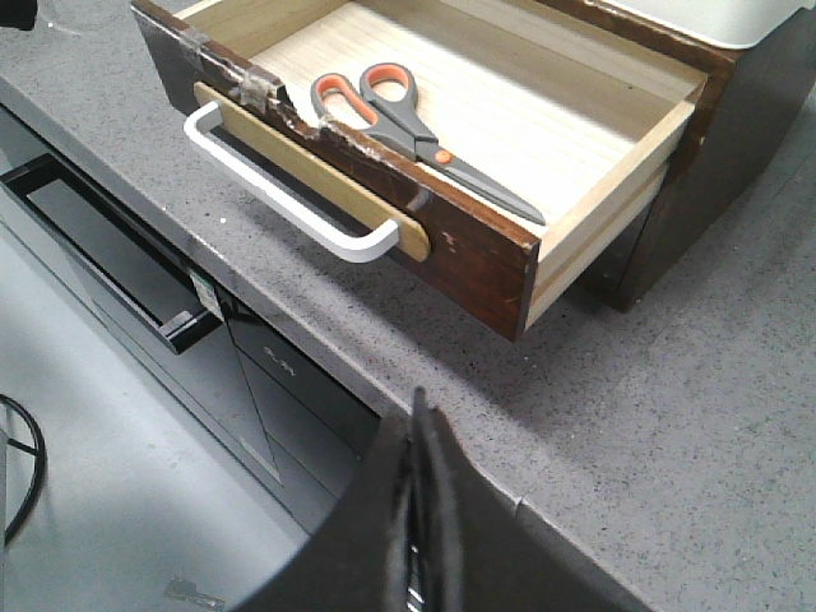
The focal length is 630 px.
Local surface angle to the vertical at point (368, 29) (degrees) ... 85
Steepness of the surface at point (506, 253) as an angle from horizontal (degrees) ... 86
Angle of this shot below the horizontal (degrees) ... 52
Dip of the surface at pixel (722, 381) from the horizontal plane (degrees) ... 0
